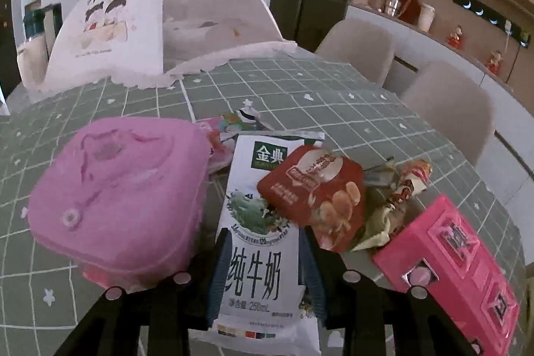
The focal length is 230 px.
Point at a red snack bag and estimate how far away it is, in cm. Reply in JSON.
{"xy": [315, 187], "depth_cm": 14.6}
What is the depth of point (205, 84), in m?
0.332
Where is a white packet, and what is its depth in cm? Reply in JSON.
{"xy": [263, 318], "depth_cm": 11.1}
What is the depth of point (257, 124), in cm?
26.0
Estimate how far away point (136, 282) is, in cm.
7.0
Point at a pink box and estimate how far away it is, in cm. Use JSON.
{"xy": [438, 252], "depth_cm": 13.4}
